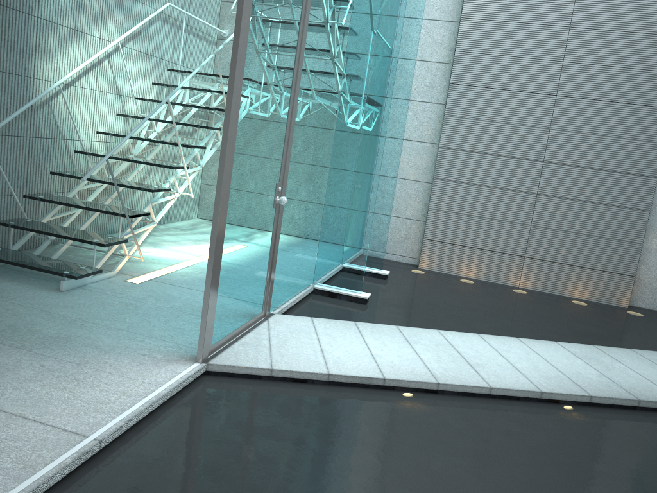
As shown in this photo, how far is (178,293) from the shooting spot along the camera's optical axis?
3.58 m

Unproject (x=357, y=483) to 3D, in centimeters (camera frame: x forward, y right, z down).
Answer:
(193, 10, 87)

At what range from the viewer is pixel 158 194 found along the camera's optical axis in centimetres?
410

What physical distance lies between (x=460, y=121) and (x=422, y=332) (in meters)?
2.75

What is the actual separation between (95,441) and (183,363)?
716 millimetres

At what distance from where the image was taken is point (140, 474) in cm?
181

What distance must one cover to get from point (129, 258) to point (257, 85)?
2.19 meters

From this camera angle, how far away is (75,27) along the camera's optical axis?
4194 mm

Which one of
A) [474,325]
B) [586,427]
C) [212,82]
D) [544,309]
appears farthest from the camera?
[212,82]

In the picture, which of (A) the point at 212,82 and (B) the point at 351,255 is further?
(A) the point at 212,82

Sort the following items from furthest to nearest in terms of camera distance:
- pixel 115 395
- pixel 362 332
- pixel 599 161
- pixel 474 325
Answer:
pixel 599 161
pixel 474 325
pixel 362 332
pixel 115 395

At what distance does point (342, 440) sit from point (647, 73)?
459 centimetres

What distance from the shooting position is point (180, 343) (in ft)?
9.13

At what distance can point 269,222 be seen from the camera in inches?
124

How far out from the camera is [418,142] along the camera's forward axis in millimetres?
5864

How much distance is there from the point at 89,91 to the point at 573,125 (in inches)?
167

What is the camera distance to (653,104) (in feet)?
16.8

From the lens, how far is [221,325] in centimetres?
274

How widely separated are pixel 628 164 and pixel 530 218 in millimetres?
983

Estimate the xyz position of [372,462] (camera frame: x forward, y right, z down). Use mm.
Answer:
(2075, 160, 860)

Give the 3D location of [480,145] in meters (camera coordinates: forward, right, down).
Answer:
(5.53, 1.48, -0.79)

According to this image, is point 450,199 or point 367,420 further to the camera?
point 450,199
